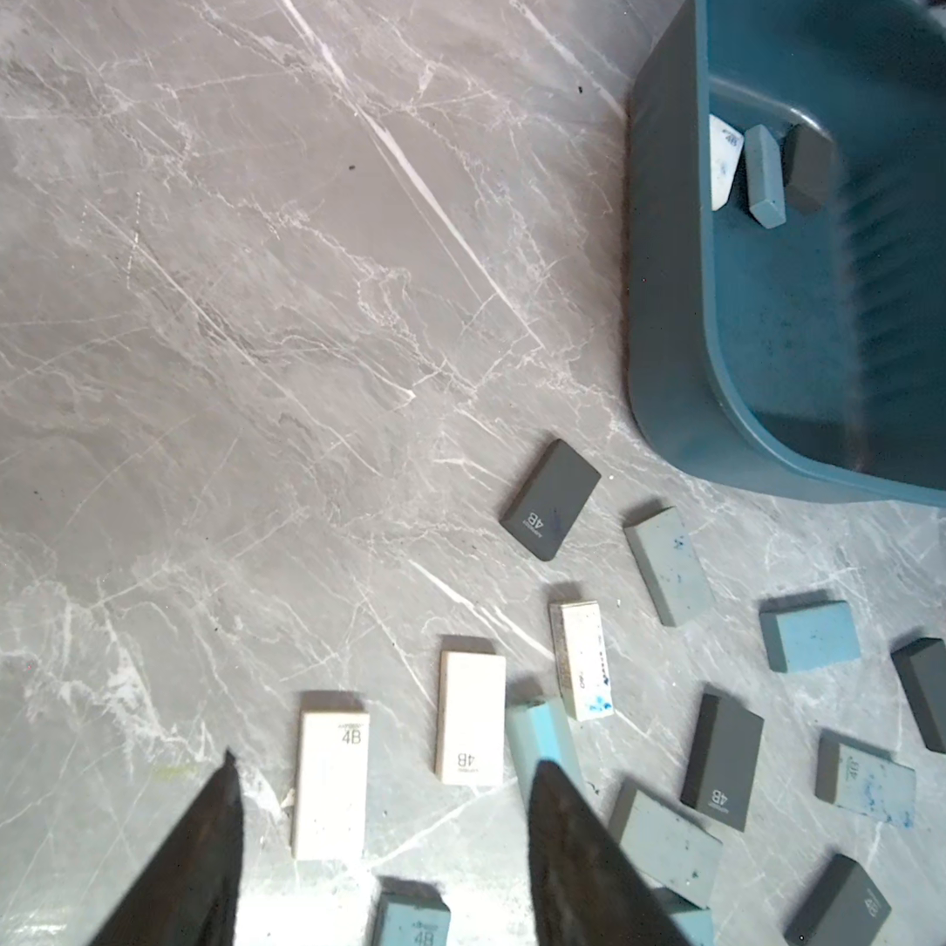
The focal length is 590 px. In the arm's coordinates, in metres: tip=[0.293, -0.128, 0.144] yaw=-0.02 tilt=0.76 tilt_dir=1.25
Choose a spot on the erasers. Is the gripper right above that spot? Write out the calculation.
Erasers: pixel (330, 784)
Spot straight below the gripper: (295, 697)
Error right in the picture ≈ 0.013 m
Error up in the picture ≈ -0.027 m
Picture right, in the arm's axes = (cos(yaw), sin(yaw)) = (cos(-0.02), sin(-0.02)) = (1.000, -0.020)
Picture up, in the arm's axes = (-sin(yaw), cos(yaw)) = (0.020, 1.000)
Move = error right × picture right + error up × picture up = 0.013 × (1.000, -0.020) + (-0.027) × (0.020, 1.000) = (0.012, -0.027) m
Target = tip + move = (0.293, -0.128) + (0.012, -0.027) = (0.305, -0.155) m
Length of the move = √(0.012² + (-0.027)²) = 0.030 m
Lined up (within 0.02 m)? 0.030 ≥ 0.02, so no
